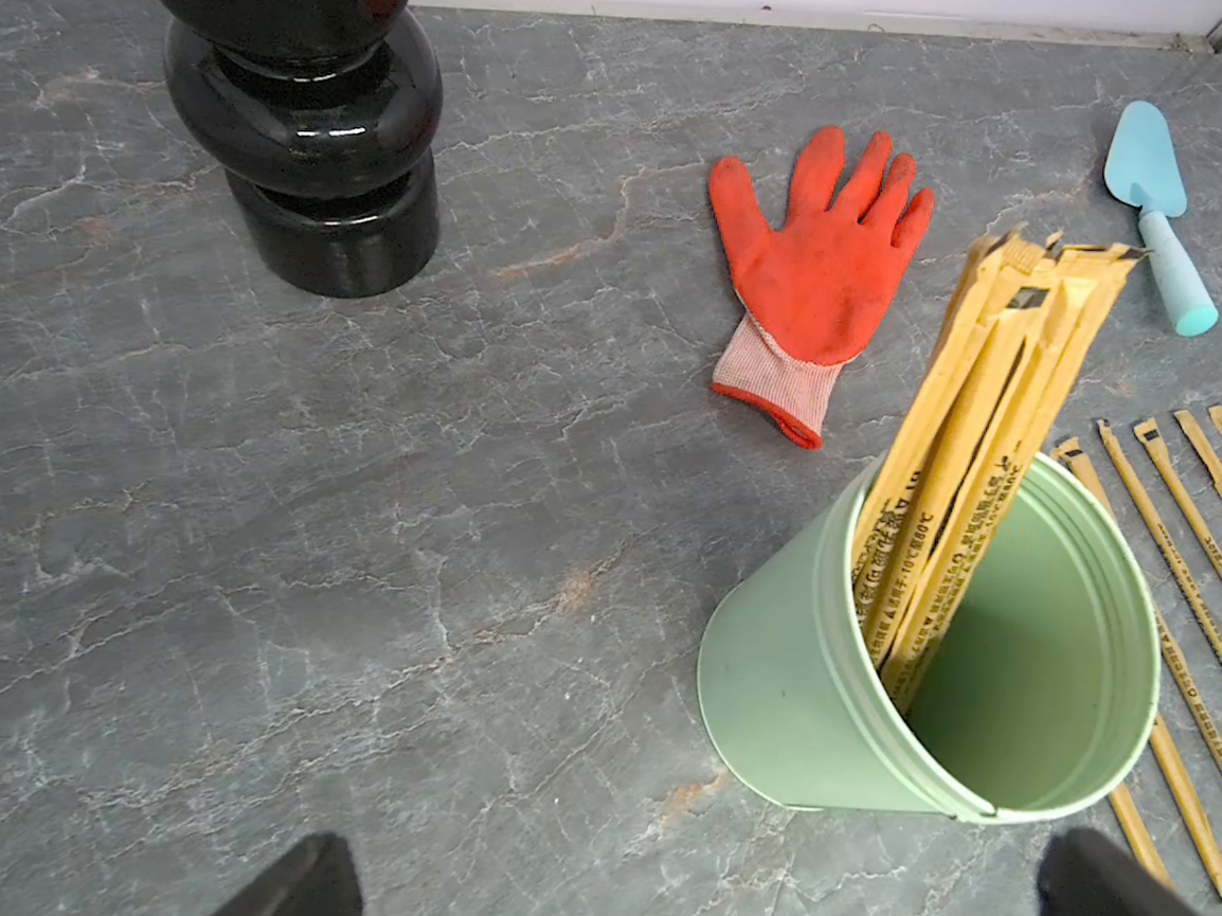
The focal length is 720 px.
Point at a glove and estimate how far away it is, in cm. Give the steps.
Position in the image: (814, 273)
Edge pixels: (719, 228), (886, 310)
Apparent span = sqrt((886 - 719)^2 + (310 - 228)^2) = 186 px
Real span: about 11.0 cm
Distance from the camera = focal length * real span / apparent span = 720 * 11.0 / 186 = 42.6 cm
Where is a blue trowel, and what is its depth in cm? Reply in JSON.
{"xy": [1146, 184], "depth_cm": 54.1}
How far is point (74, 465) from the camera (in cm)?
30.3
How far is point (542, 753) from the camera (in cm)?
30.6
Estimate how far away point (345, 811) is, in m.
0.281
